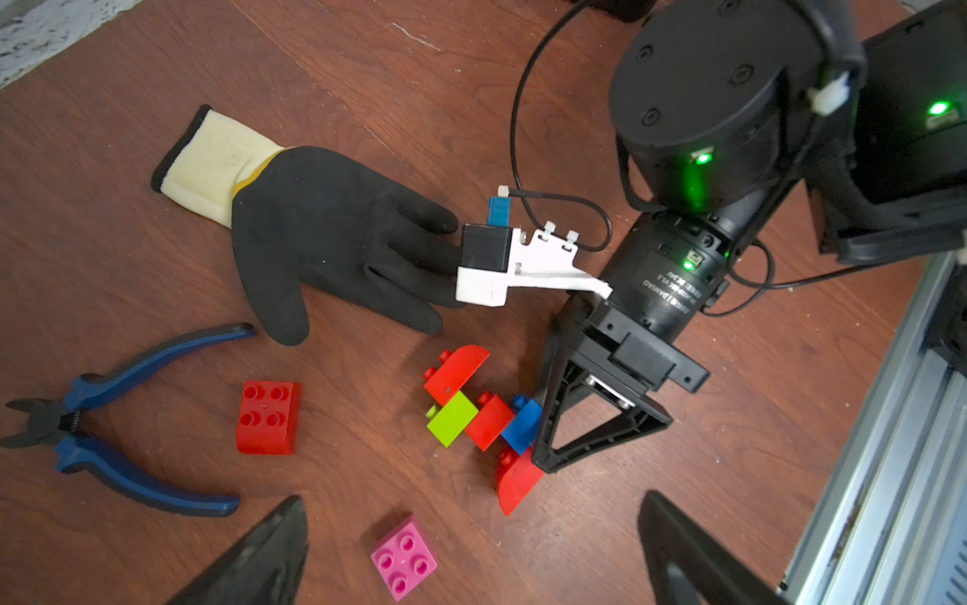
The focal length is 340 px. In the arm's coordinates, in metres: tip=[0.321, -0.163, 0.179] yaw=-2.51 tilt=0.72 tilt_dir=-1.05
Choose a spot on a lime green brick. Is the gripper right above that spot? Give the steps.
Lime green brick: at (448, 423)
Where the gripper would land: (457, 441)
Gap right in the image: about -0.007 m
Gap up in the image: about 0.011 m
Image right, in the arm's axes = (cos(yaw), sin(yaw)) = (cos(-2.51), sin(-2.51)) = (-0.807, -0.590)
Image up, in the arm's axes = (-sin(yaw), cos(yaw)) = (0.590, -0.807)
Move = gap right * image right + gap up * image up = -0.007 * (-0.807, -0.590) + 0.011 * (0.590, -0.807) = (0.012, -0.005) m
Goal = tip + move = (0.321, -0.163) + (0.012, -0.005) = (0.333, -0.168) m
Distance to move = sqrt(0.012^2 + (-0.005)^2) = 0.013 m
Lined up (within 0.02 m)? 0.013 < 0.02, so yes
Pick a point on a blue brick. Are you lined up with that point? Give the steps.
Blue brick: at (519, 433)
Where the gripper would land: (457, 441)
Gap right in the image: about 0.042 m
Gap up in the image: about 0.004 m
Image right, in the arm's axes = (cos(yaw), sin(yaw)) = (cos(-2.51), sin(-2.51)) = (-0.807, -0.590)
Image up, in the arm's axes = (-sin(yaw), cos(yaw)) = (0.590, -0.807)
Move = gap right * image right + gap up * image up = 0.042 * (-0.807, -0.590) + 0.004 * (0.590, -0.807) = (-0.032, -0.028) m
Goal = tip + move = (0.321, -0.163) + (-0.032, -0.028) = (0.289, -0.191) m
Distance to move = sqrt((-0.032)^2 + (-0.028)^2) = 0.043 m
Lined up (within 0.02 m)? 0.043 >= 0.02, so no
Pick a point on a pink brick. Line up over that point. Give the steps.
Pink brick: at (404, 559)
Where the gripper would land: (457, 441)
Gap right in the image: about -0.034 m
Gap up in the image: about -0.070 m
Image right, in the arm's axes = (cos(yaw), sin(yaw)) = (cos(-2.51), sin(-2.51)) = (-0.807, -0.590)
Image up, in the arm's axes = (-sin(yaw), cos(yaw)) = (0.590, -0.807)
Move = gap right * image right + gap up * image up = -0.034 * (-0.807, -0.590) + (-0.070) * (0.590, -0.807) = (-0.014, 0.077) m
Goal = tip + move = (0.321, -0.163) + (-0.014, 0.077) = (0.307, -0.086) m
Distance to move = sqrt((-0.014)^2 + 0.077^2) = 0.078 m
Lined up before moving (within 0.02 m)? 0.078 >= 0.02, so no
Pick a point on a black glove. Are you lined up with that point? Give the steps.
Black glove: at (330, 225)
Where the gripper would land: (457, 441)
Gap right in the image: about -0.097 m
Gap up in the image: about 0.145 m
Image right, in the arm's axes = (cos(yaw), sin(yaw)) = (cos(-2.51), sin(-2.51)) = (-0.807, -0.590)
Image up, in the arm's axes = (-sin(yaw), cos(yaw)) = (0.590, -0.807)
Move = gap right * image right + gap up * image up = -0.097 * (-0.807, -0.590) + 0.145 * (0.590, -0.807) = (0.164, -0.060) m
Goal = tip + move = (0.321, -0.163) + (0.164, -0.060) = (0.485, -0.223) m
Distance to move = sqrt(0.164^2 + (-0.060)^2) = 0.175 m
Lined up (within 0.02 m)? 0.175 >= 0.02, so no
